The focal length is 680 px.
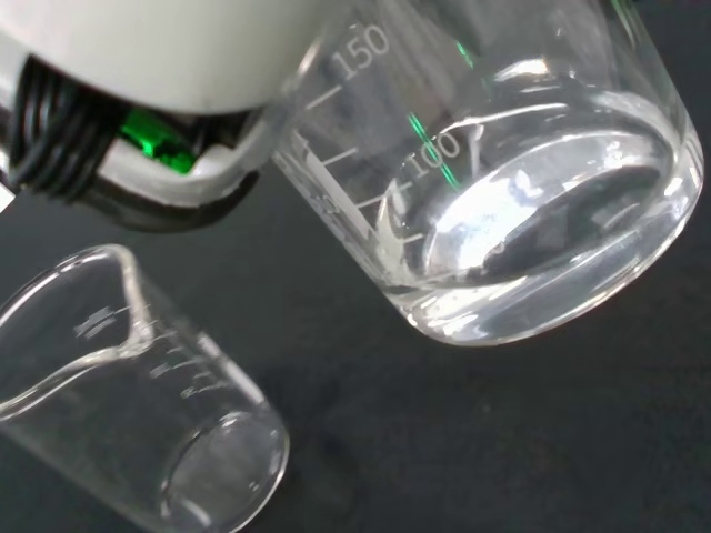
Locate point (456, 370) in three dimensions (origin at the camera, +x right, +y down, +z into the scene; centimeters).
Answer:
(3.7, 3.9, 25.8)

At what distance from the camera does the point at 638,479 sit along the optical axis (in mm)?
199

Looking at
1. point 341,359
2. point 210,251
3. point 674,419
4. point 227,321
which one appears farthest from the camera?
point 210,251

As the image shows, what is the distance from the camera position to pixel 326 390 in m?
0.28

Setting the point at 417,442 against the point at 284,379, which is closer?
the point at 417,442

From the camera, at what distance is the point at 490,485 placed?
21.9cm

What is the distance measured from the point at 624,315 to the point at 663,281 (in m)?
0.02

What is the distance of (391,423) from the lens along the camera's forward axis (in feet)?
0.83

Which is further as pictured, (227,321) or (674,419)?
(227,321)

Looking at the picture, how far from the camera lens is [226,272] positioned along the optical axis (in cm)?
38.1

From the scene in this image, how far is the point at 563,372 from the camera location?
23.6 centimetres

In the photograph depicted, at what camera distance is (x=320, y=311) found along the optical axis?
0.32 metres

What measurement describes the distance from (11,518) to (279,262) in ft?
0.57

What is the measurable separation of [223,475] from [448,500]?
9.2 centimetres

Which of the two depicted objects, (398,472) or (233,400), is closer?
(398,472)

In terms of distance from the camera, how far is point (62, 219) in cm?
54.7

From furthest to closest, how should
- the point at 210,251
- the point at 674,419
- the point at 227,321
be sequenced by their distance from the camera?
the point at 210,251 → the point at 227,321 → the point at 674,419

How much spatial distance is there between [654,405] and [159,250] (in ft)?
1.04

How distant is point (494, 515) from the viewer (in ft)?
0.69

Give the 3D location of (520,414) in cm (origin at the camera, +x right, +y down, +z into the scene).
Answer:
(5.5, 5.0, 23.2)

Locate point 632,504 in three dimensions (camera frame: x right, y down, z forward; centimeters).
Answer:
(7.8, 6.8, 19.5)

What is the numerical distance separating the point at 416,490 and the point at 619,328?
0.09 m

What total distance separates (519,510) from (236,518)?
0.344ft
